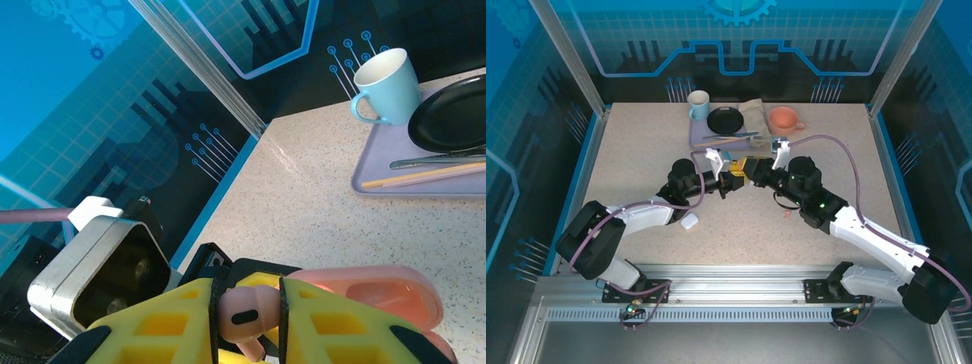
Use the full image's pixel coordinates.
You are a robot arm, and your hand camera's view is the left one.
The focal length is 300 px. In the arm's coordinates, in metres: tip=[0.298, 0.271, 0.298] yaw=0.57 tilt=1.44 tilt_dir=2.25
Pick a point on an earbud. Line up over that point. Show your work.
Earbud: pixel (244, 313)
Where the gripper would land: (248, 295)
Offset right in the picture ≈ 0.004 m
Offset up in the picture ≈ -0.011 m
Picture right, in the arm's axes = (cos(yaw), sin(yaw)) = (cos(0.57), sin(0.57)) = (0.842, 0.540)
Picture up, in the arm's axes = (-sin(yaw), cos(yaw)) = (-0.540, 0.842)
Move = offset right · picture right + offset up · picture up = 0.004 · (0.842, 0.540) + (-0.011) · (-0.540, 0.842) = (0.009, -0.007) m
New position = tip + move = (0.298, 0.271) + (0.009, -0.007) = (0.307, 0.264) m
Distance to move = √(0.009² + (-0.007)²) = 0.011 m
Lined up before moving (within 0.02 m)? 0.011 < 0.02, so yes
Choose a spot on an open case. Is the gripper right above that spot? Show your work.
Open case: pixel (380, 293)
Where the gripper would land: (248, 295)
Offset right in the picture ≈ 0.030 m
Offset up in the picture ≈ 0.004 m
Picture right, in the arm's axes = (cos(yaw), sin(yaw)) = (cos(0.57), sin(0.57)) = (0.842, 0.540)
Picture up, in the arm's axes = (-sin(yaw), cos(yaw)) = (-0.540, 0.842)
Move = offset right · picture right + offset up · picture up = 0.030 · (0.842, 0.540) + 0.004 · (-0.540, 0.842) = (0.023, 0.020) m
New position = tip + move = (0.298, 0.271) + (0.023, 0.020) = (0.321, 0.291) m
Distance to move = √(0.023² + 0.020²) = 0.030 m
Lined up (within 0.02 m)? 0.030 ≥ 0.02, so no
